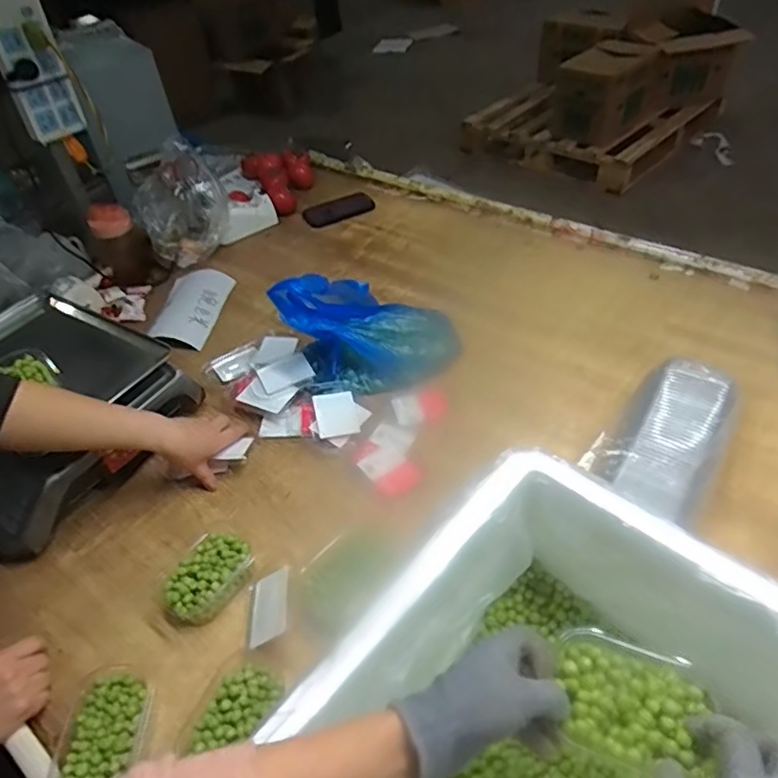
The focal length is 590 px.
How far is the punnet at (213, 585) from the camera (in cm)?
71.5
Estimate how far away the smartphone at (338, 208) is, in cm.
137.8
